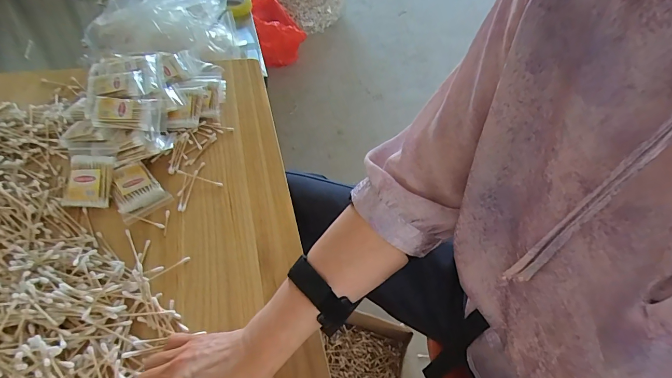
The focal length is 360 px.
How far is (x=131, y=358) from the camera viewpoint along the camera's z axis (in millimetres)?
373

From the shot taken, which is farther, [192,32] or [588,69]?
[192,32]

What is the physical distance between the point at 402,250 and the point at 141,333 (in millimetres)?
303

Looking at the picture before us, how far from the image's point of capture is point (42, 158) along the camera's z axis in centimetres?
52.6

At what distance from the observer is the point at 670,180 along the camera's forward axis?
0.162 metres

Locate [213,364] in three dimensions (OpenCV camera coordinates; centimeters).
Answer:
(-11.0, 15.6, 31.8)

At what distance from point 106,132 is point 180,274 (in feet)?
0.801

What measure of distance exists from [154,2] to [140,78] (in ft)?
1.042

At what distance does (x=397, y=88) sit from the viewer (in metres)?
1.468

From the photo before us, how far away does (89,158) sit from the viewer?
48.8 cm

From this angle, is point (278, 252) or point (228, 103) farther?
point (228, 103)

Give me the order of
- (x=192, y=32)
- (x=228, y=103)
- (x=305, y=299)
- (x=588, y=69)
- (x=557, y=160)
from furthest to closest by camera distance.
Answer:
(x=192, y=32) > (x=228, y=103) > (x=305, y=299) > (x=557, y=160) > (x=588, y=69)

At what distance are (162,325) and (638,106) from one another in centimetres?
45.2

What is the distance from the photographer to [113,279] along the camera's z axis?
41.8cm

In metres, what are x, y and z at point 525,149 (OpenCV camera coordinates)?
(0.130, -0.027, 0.245)

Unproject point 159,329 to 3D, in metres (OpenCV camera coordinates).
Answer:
(-0.197, 0.157, 0.398)

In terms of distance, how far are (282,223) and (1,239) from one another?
1.131ft

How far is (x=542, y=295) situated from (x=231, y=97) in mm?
581

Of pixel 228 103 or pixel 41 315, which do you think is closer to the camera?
pixel 41 315

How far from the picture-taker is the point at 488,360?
34.1 centimetres

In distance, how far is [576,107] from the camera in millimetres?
197

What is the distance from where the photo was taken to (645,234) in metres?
0.176

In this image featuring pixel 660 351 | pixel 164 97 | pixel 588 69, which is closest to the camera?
pixel 660 351
